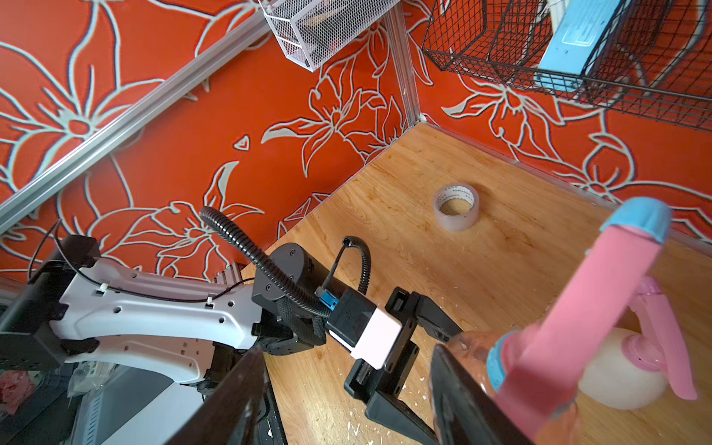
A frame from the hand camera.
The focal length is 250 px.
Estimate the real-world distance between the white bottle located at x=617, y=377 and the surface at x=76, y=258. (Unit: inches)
approximately 22.5 in
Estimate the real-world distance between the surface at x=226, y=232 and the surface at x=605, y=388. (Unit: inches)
approximately 17.8 in
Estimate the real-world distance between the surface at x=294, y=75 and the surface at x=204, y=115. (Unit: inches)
approximately 8.8 in
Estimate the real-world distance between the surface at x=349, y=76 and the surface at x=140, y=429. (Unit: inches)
approximately 37.7 in
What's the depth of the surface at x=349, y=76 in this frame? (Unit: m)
approximately 0.671 m
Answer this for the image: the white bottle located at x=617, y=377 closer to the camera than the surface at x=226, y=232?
no
